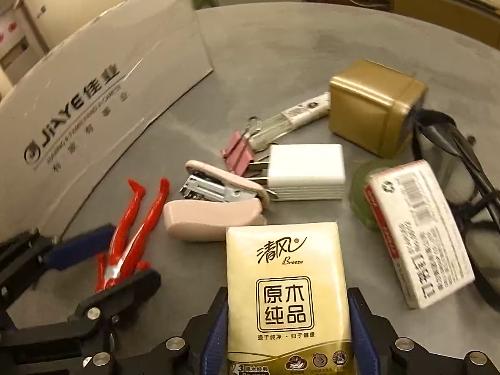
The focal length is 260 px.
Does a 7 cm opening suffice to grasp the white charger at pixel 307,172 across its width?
Yes.

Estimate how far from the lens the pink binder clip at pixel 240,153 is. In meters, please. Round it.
0.15 m.

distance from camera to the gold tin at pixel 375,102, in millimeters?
119 mm.

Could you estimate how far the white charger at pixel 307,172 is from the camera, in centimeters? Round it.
13 cm.

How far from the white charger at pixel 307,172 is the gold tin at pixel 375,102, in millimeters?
52 mm.

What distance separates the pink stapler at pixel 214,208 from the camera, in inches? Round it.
5 in.

